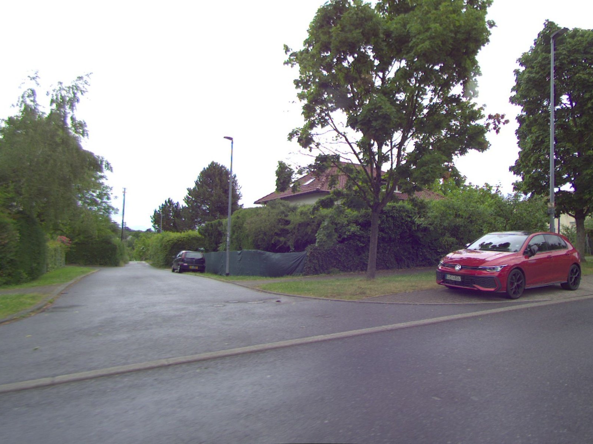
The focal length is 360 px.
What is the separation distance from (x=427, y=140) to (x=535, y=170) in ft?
30.4

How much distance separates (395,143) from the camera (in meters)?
10.6

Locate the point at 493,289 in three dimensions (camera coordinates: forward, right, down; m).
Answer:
(7.92, 4.43, 1.46)

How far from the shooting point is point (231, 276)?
46.6 feet

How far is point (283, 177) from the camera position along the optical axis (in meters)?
10.9

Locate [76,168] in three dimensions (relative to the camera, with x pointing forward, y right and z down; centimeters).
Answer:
(1536, -886, -207)

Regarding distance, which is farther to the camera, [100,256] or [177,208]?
[177,208]

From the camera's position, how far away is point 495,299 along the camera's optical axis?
23.8 ft

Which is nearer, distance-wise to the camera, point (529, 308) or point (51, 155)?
point (529, 308)

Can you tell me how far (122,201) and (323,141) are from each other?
4723cm

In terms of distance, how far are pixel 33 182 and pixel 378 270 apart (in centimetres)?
1340

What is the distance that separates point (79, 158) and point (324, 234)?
1140 cm

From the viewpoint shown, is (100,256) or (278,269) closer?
(278,269)

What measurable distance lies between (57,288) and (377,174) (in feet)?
30.6

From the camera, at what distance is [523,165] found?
16997 millimetres

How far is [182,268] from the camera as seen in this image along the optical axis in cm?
2366

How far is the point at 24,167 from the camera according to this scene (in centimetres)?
1569

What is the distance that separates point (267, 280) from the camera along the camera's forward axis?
11385 mm

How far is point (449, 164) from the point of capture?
9.52m

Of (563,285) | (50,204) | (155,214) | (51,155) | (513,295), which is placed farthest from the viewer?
(155,214)

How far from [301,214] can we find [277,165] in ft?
15.4

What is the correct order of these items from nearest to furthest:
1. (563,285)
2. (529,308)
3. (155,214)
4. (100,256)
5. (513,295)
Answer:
1. (529,308)
2. (513,295)
3. (563,285)
4. (100,256)
5. (155,214)

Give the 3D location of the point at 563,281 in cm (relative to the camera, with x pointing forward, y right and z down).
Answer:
(882, 678, 144)
